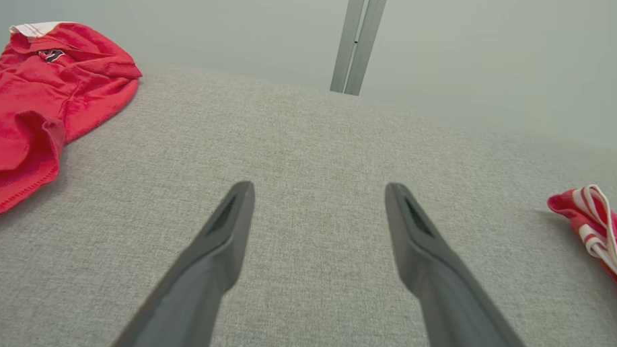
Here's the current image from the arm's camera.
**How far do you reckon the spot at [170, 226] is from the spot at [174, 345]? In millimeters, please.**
172 millimeters

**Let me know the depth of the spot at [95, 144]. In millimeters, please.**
271 millimeters

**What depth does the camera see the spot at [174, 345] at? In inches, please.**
2.4 inches

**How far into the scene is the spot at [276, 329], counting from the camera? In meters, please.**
0.181 meters

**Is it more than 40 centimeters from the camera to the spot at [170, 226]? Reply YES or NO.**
NO

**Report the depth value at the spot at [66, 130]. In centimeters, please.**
27.4 centimeters

